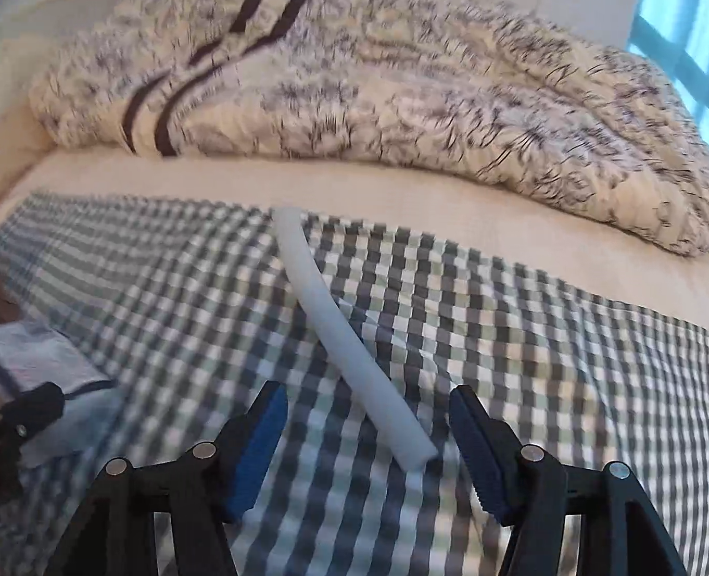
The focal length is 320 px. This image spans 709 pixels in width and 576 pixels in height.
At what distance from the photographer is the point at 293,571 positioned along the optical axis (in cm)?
10.2

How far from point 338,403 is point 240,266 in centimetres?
12.0

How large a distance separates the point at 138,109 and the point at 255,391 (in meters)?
0.475

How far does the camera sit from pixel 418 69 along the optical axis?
36.7 cm

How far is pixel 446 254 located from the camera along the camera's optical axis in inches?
8.78

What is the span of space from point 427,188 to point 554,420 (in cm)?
23.8

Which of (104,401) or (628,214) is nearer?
(104,401)

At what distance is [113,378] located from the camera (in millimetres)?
160

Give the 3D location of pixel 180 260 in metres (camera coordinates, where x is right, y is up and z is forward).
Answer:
(-0.135, 0.023, 0.224)

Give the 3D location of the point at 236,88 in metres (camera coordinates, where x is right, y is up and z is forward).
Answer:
(-0.159, 0.265, 0.344)

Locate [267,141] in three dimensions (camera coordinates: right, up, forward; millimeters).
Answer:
(-99, 165, 327)

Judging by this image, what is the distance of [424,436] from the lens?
148 mm

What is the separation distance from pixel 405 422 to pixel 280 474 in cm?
7.0

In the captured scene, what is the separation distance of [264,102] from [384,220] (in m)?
0.211

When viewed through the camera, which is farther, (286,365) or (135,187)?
(135,187)

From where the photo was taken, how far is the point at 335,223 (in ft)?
0.819

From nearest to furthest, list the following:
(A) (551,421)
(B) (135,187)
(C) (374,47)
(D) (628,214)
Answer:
(A) (551,421) < (D) (628,214) < (B) (135,187) < (C) (374,47)

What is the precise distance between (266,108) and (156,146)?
0.191 m

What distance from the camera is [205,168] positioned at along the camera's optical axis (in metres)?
0.333

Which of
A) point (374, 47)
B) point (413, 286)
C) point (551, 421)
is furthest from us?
point (374, 47)

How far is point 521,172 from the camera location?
281 millimetres

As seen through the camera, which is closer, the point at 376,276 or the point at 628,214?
the point at 376,276

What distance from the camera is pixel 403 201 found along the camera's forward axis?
0.286 meters
